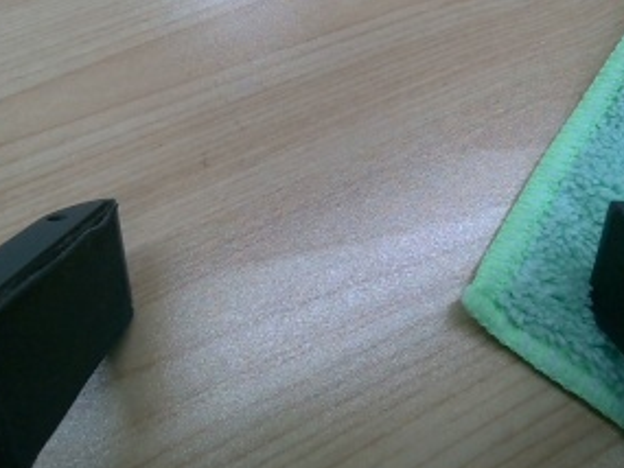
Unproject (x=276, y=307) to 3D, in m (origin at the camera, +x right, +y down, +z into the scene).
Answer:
(-0.007, 0.015, 0.096)

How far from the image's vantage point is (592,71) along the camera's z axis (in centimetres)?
11.8

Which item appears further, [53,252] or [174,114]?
[174,114]

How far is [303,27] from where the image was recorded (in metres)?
0.124

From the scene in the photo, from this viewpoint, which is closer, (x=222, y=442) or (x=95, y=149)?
(x=222, y=442)

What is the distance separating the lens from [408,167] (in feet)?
0.353

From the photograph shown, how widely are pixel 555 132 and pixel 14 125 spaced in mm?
128

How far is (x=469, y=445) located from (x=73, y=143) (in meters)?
0.106

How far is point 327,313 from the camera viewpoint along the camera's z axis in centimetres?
9.5

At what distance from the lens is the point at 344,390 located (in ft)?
0.294

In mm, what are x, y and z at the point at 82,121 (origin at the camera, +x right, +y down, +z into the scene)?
(-54, -27, 113)

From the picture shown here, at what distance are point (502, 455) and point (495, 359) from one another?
17 mm

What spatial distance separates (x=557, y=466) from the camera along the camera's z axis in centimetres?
8.4

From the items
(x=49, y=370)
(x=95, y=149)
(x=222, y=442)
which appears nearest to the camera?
(x=49, y=370)

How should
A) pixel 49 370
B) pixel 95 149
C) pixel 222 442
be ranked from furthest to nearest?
pixel 95 149
pixel 222 442
pixel 49 370

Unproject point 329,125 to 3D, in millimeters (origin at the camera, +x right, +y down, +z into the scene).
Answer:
(4, -26, 112)

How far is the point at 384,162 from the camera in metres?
0.108

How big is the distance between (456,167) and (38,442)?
9.2 centimetres

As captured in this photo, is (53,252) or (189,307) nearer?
(53,252)

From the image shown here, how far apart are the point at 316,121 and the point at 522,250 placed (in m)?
0.055

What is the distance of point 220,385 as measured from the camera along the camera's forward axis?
90 millimetres

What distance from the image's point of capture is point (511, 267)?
0.097m

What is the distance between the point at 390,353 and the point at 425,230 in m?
0.027
